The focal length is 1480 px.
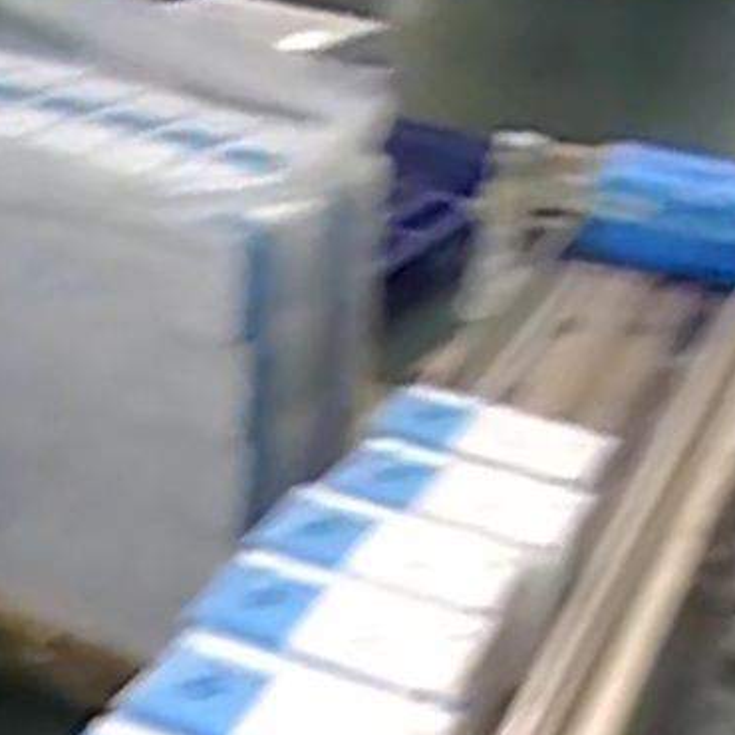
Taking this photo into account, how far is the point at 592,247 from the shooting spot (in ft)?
4.323

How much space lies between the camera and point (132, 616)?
131.7cm

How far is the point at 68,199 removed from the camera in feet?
3.726

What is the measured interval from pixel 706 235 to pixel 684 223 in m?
0.021

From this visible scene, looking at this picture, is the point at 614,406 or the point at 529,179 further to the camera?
the point at 529,179

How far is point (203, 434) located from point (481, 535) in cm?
50.7

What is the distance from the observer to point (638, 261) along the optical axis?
129.5cm

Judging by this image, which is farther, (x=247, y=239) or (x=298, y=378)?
(x=298, y=378)

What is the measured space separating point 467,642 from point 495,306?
0.673m

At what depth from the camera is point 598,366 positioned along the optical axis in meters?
1.144

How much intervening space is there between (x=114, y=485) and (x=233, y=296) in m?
0.245

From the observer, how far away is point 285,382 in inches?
48.07

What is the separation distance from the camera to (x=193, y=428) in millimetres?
1184

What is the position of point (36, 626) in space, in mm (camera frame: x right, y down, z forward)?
(-307, 241, 1349)

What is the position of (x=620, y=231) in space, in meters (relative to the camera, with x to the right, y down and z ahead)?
(0.218, -0.117, 1.304)

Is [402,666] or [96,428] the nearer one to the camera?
[402,666]

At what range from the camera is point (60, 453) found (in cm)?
128.2

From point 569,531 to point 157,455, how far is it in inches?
22.25

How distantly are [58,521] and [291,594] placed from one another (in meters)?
0.710

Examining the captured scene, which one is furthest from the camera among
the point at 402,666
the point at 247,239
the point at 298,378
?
the point at 298,378

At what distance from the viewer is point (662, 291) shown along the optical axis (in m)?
1.308

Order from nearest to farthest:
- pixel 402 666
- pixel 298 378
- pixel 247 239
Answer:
pixel 402 666 → pixel 247 239 → pixel 298 378

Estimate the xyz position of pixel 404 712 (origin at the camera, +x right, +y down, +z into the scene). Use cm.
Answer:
(1.5, 13.6, 57.9)
